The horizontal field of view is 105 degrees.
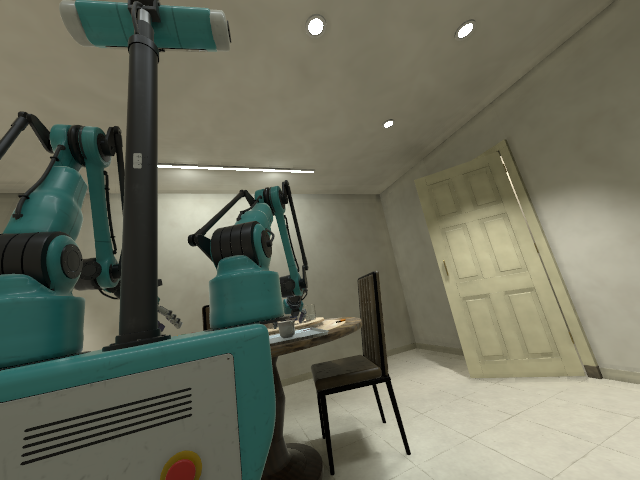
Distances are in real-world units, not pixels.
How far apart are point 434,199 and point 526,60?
4.299 feet

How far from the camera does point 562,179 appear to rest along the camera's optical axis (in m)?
2.000

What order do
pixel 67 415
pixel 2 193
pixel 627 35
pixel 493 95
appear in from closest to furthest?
pixel 67 415
pixel 627 35
pixel 493 95
pixel 2 193

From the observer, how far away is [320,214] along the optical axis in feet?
12.476

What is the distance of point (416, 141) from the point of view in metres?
2.930

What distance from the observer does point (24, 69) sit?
4.905ft

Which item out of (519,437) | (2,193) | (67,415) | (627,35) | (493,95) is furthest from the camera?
(2,193)

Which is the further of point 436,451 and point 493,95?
point 493,95

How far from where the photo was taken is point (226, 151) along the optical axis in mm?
2538

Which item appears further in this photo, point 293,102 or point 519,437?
point 293,102

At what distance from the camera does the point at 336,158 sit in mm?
3001

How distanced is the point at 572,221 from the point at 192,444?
9.066ft

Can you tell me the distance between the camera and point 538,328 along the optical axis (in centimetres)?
208.5

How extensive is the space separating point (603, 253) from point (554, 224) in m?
0.364

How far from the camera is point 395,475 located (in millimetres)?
1237

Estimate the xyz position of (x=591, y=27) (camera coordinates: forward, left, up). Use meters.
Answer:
(1.792, -1.986, 1.554)

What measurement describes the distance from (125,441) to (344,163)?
3144 millimetres

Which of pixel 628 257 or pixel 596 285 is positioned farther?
pixel 596 285

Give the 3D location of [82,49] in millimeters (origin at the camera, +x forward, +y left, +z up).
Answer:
(1443, 1399, 1122)

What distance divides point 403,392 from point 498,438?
898mm

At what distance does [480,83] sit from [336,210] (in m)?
2.283

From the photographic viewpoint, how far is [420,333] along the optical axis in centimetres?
360.9

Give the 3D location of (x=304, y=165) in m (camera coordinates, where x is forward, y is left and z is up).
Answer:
(3.034, 0.192, 0.922)
